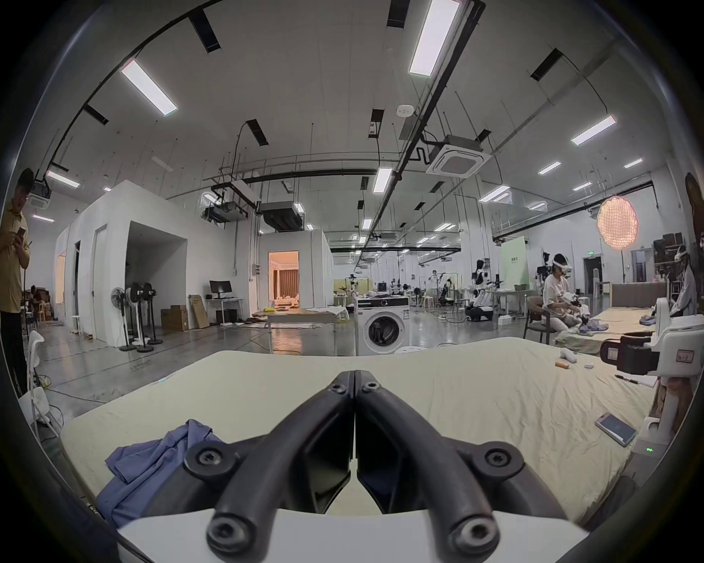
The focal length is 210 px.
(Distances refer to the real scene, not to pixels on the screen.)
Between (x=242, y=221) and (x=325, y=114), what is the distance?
14.368ft

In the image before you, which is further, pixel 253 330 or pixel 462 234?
pixel 462 234

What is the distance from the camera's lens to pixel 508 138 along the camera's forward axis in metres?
3.129

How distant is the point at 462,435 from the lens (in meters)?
0.383

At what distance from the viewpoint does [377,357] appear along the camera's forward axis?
111.1cm

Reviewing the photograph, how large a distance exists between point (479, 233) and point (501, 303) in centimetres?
268.6

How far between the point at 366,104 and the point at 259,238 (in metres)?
5.587

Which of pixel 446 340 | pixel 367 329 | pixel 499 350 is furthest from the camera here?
pixel 446 340

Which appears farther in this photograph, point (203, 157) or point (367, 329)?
point (203, 157)

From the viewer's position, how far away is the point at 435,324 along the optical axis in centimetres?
484.0

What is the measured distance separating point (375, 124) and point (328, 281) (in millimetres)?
5577

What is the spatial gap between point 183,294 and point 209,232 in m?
2.101

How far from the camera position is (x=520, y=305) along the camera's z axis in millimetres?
4651

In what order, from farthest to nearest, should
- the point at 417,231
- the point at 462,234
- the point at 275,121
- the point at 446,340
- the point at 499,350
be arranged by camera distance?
the point at 417,231 → the point at 462,234 → the point at 275,121 → the point at 446,340 → the point at 499,350

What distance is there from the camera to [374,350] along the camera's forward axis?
2.218 meters

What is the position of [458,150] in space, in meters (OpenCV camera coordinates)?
(1.898, -2.351, 2.912)

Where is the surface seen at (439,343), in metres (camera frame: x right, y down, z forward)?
(1.454, 1.033, 3.207)

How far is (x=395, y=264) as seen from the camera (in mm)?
8778

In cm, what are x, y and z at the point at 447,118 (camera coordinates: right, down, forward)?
(251.3, -433.8, 402.2)

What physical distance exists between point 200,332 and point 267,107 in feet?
18.708

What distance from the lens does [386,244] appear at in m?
8.844

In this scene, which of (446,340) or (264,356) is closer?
(264,356)

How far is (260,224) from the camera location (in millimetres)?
7067
